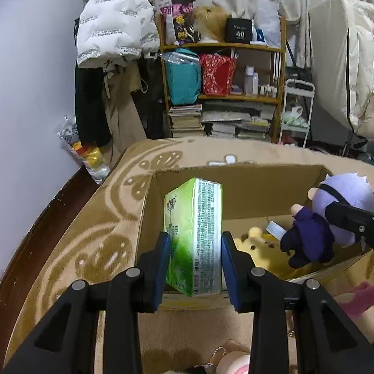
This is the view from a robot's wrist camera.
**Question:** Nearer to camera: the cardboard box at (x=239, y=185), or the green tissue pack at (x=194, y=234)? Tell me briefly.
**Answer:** Looks like the green tissue pack.

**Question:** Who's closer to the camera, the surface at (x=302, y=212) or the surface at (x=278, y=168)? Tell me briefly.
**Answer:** Going with the surface at (x=302, y=212).

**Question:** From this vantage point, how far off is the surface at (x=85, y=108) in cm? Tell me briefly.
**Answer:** Looks like 80.1 centimetres.

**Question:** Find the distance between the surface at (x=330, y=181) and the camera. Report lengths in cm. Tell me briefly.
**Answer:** That's 13.3 centimetres.

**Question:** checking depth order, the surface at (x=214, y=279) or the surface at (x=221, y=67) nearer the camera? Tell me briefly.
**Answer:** That would be the surface at (x=214, y=279).

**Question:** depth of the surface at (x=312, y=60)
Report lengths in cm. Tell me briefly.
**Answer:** 73.4 centimetres from the camera.

